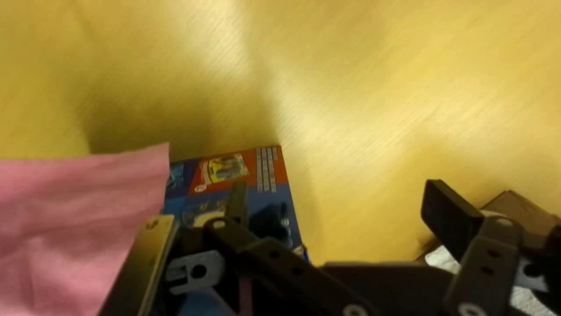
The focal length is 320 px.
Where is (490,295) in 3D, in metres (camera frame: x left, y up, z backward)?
(-0.048, -0.031, -0.074)

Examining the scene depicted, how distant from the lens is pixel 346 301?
2.80 inches

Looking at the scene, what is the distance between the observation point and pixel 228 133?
451mm

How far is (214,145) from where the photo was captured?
45.6 cm

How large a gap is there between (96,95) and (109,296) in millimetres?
404

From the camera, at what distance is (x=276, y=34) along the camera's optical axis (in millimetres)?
398

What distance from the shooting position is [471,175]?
19.64 inches

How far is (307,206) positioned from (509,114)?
32.0cm

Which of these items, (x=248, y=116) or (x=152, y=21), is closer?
(x=152, y=21)

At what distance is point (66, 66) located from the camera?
399mm

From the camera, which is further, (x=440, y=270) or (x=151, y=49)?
(x=151, y=49)

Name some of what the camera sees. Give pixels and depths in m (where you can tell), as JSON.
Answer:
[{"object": "printed box", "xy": [228, 170]}, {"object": "worktop", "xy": [363, 66], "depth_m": 0.420}, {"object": "pink cloth", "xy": [79, 224]}]

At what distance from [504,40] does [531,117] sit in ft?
0.42

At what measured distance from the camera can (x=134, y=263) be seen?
9.3 centimetres

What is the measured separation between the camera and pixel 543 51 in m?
0.42

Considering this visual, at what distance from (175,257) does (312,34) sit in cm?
35.6

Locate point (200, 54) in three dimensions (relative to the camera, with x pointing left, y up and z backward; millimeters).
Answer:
(100, 131, -403)
